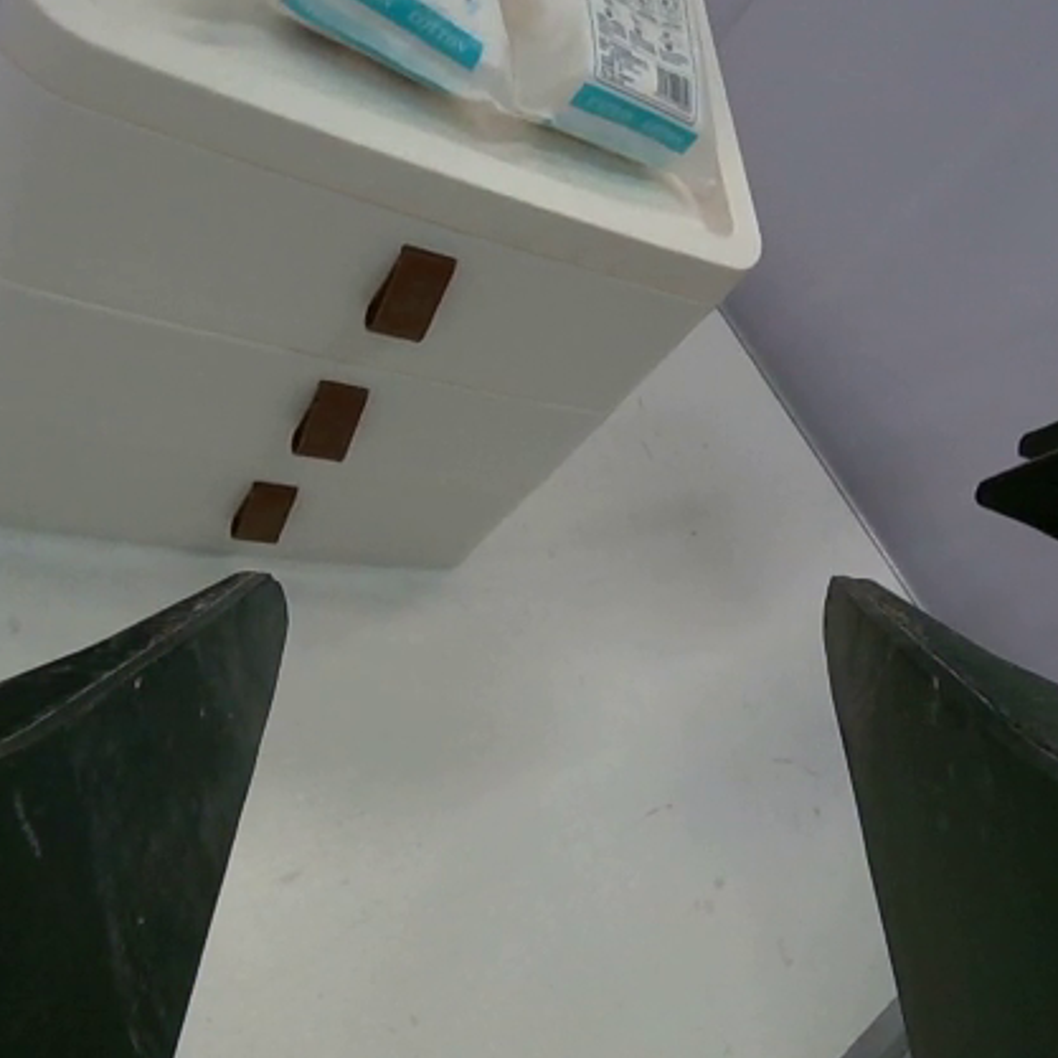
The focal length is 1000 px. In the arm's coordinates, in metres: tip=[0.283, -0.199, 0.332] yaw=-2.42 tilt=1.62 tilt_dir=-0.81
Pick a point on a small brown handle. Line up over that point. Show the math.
Small brown handle: pixel (404, 310)
Where the gripper would land: (73, 1048)
Error right in the picture ≈ 0.002 m
Error up in the picture ≈ 0.196 m
Picture right, in the arm's axes = (cos(yaw), sin(yaw)) = (cos(-2.42), sin(-2.42)) = (-0.751, -0.661)
Picture up, in the arm's axes = (-sin(yaw), cos(yaw)) = (0.661, -0.751)
Move = error right · picture right + error up · picture up = 0.002 · (-0.751, -0.661) + 0.196 · (0.661, -0.751) = (0.128, -0.149) m
Target = tip + move = (0.283, -0.199) + (0.128, -0.149) = (0.411, -0.348) m
Distance to move = √(0.128² + (-0.149)²) = 0.196 m
Lined up to begin with (within 0.02 m)? 0.196 ≥ 0.02, so no
